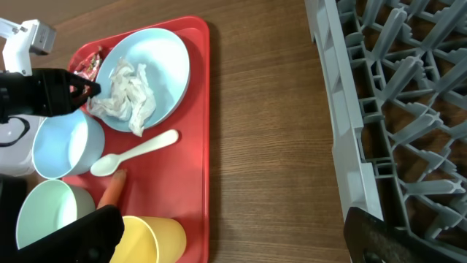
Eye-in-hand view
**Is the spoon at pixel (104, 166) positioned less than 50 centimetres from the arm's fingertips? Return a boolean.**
True

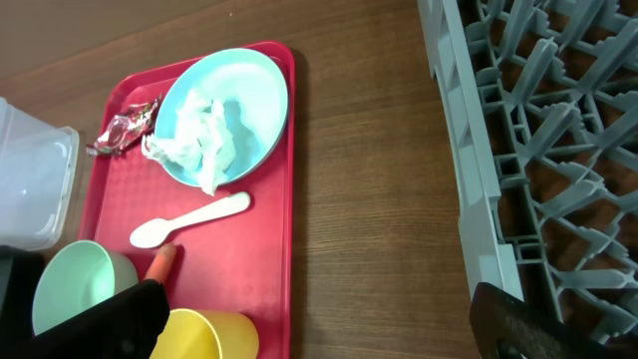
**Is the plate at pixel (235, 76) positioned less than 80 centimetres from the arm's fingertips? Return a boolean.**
True

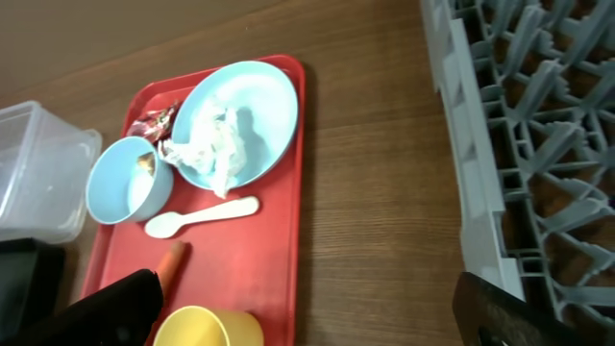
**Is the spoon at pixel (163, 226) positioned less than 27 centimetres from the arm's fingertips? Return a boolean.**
False

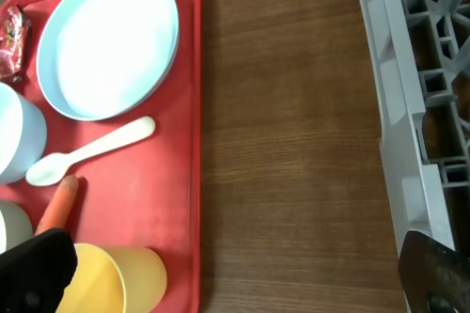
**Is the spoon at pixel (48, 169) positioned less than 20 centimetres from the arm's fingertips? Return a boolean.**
False

